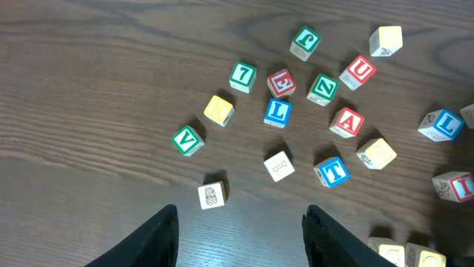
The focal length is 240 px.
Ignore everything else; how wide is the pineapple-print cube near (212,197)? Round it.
My estimate is 0.03 meters.

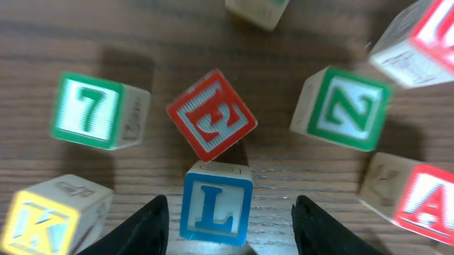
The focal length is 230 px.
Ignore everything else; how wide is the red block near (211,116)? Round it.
My estimate is 0.03 meters.

